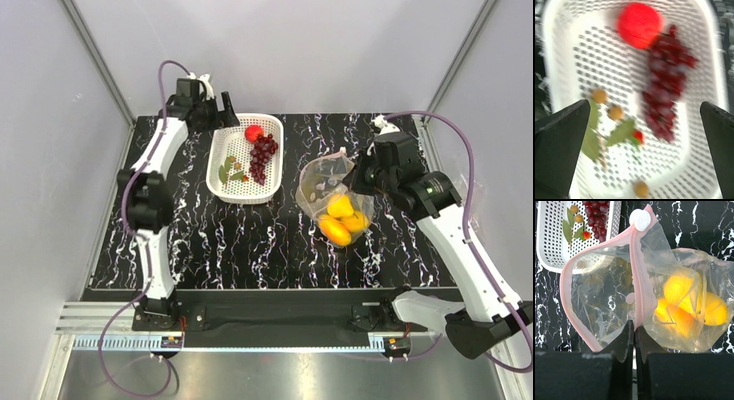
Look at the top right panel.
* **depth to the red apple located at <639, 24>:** 273 mm
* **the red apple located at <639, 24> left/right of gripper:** left
